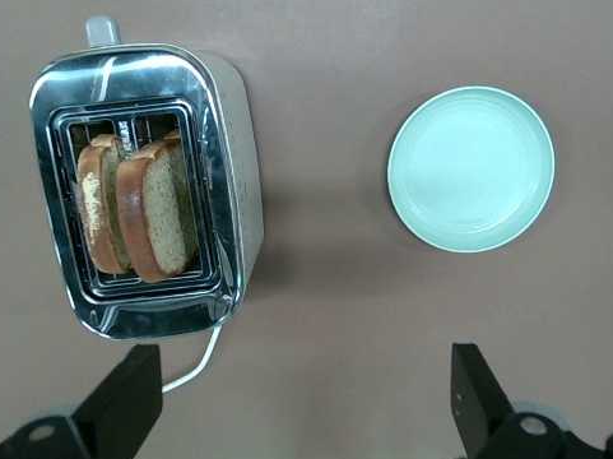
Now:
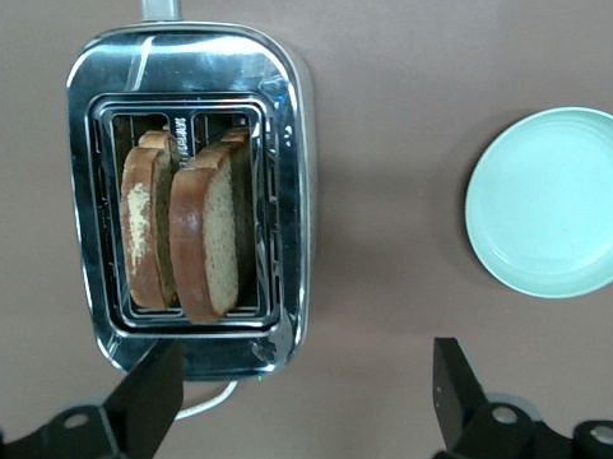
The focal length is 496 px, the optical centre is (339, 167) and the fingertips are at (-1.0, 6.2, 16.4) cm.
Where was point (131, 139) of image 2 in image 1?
[87, 143]
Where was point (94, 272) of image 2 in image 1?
[66, 252]
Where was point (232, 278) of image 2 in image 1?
[178, 247]
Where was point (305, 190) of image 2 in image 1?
[229, 170]
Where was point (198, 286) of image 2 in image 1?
[144, 249]
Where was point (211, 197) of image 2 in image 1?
[150, 179]
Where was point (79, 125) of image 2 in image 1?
[42, 135]
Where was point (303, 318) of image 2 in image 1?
[241, 274]
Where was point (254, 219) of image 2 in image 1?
[191, 198]
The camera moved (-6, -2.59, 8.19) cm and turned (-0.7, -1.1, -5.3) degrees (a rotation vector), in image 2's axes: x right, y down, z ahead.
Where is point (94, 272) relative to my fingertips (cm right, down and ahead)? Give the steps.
In image 1: (66, 252)
Lens distortion: small
Without the rotation = (66, 252) rotated by (0.7, 1.1, 5.3) degrees = (72, 220)
Disparity in y = 220 - 272 = -52 px
Pixels from centre = 220 - 167 = 53 px
Depth = (focal length * move down - pixels from centre * move ahead) / disparity = (496 * (-2.59) - 53 * 8.19) / (-52) = (-1284.64 - 434.07) / (-52) = -1718.71 / (-52) = 33.1 cm
Right of the camera ~ -16.5 cm
Down from the camera ~ 7.0 cm
Offset = (right, down, depth) - fingertips = (-16.5, 7.0, 33.1) - (-1.0, 6.2, 16.4) = (-15.5, 0.8, 16.7) cm
Would the fingertips close on that exact spot? no
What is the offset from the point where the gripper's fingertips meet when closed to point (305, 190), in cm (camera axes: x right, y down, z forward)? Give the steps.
In image 1: (229, 170)
Lens distortion: small
Without the rotation = (229, 170) rotated by (0.7, 1.1, 5.3) degrees = (239, 154)
Disparity in x = 239 - 305 = -66 px
Pixels from centre = 239 - 339 = -100 px
Depth = (focal length * move right - pixels from centre * move ahead) / disparity = (496 * (-6) - (-100) * 8.19) / (-66) = (-2976 - (-819)) / (-66) = -2157 / (-66) = 32.7 cm
Right of the camera = (x - centre x) * depth / focal length = (305 - 339) * 32.7 / 496 = -2.2 cm
Down from the camera = (y - centre y) * depth / focal length = (190 - 167) * 32.7 / 496 = 1.5 cm
Offset = (right, down, depth) - fingertips = (-2.2, 1.5, 32.7) - (-1.0, 6.2, 16.4) = (-1.2, -4.7, 16.3) cm
Would the fingertips close on that exact spot? no
